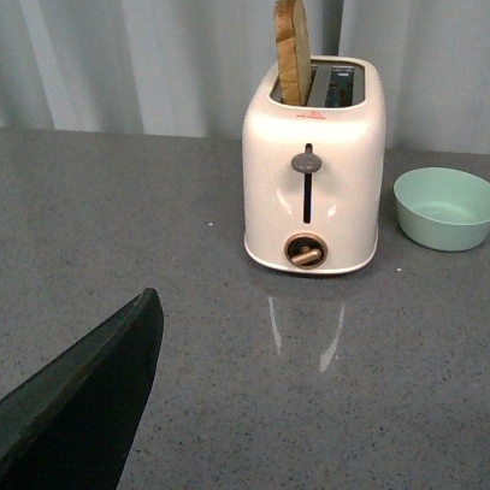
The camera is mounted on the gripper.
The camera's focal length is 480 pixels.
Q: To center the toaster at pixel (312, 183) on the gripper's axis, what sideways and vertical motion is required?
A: In the gripper's own frame, pointing the fingers straight at the toaster at pixel (312, 183) calls for a shift of 4mm left and 112mm down.
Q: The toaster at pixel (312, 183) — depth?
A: From the lens, the toaster at pixel (312, 183) is about 396mm away.
